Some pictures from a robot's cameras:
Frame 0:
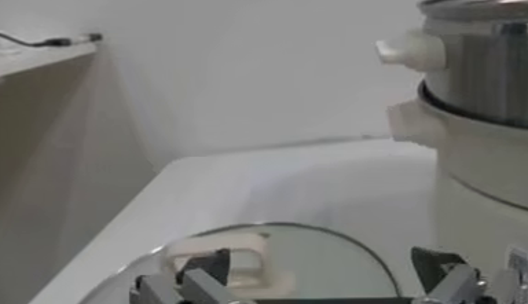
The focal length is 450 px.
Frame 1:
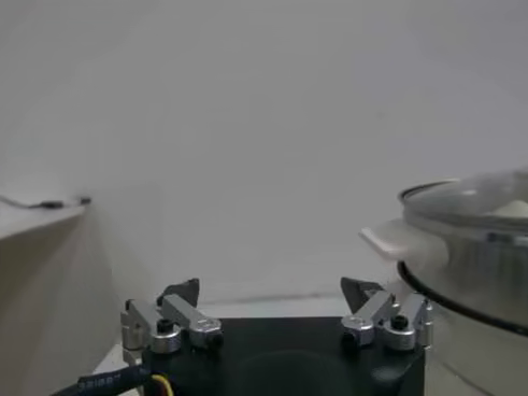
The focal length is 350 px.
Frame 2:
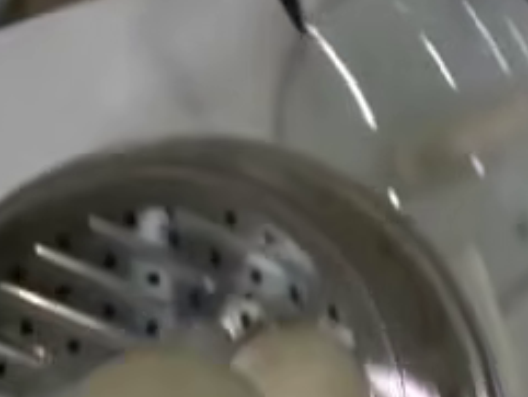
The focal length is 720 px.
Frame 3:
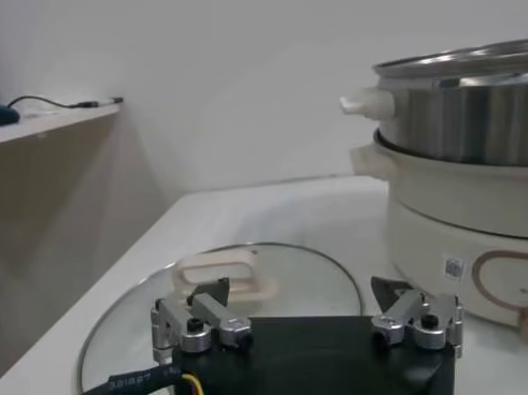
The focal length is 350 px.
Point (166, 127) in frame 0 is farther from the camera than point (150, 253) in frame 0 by eleven inches.
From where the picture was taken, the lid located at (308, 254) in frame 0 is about seventeen inches away.
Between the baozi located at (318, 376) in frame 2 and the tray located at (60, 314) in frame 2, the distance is five inches.
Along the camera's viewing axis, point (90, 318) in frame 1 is twenty-six inches out.
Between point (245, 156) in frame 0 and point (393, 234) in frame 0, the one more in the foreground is point (393, 234) in frame 0.
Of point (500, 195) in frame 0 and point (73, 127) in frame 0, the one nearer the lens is point (500, 195) in frame 0.
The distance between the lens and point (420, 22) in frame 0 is twenty-five inches.
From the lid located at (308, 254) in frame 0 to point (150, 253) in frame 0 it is seven inches.
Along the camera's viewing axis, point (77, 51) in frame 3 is twenty-eight inches out.
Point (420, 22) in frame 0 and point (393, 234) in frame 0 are fourteen inches apart.
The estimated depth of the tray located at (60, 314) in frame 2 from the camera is thirteen inches.
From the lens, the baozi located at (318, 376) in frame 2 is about fourteen inches away.
